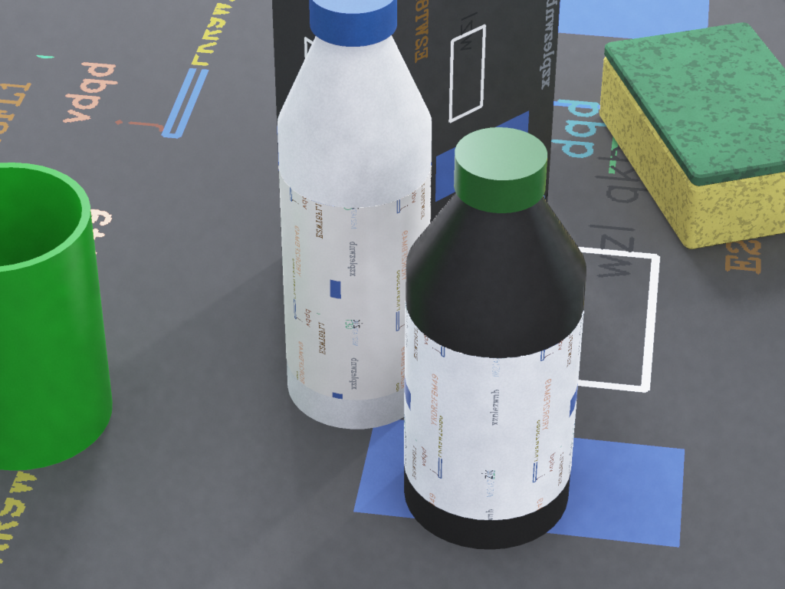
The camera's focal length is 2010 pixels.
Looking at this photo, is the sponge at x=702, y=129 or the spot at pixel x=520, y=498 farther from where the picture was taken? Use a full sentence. As for the sponge at x=702, y=129 and the spot at pixel x=520, y=498, the farther away is the sponge at x=702, y=129.
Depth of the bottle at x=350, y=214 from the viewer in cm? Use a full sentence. Judging by eye, the bottle at x=350, y=214 is 70.8 centimeters from the camera.
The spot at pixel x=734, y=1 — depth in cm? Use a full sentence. In this image, the depth of the spot at pixel x=734, y=1 is roughly 102.3 centimeters.
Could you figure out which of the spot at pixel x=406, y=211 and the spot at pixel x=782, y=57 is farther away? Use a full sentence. Comparing the spot at pixel x=782, y=57 and the spot at pixel x=406, y=211, the more distant object is the spot at pixel x=782, y=57.
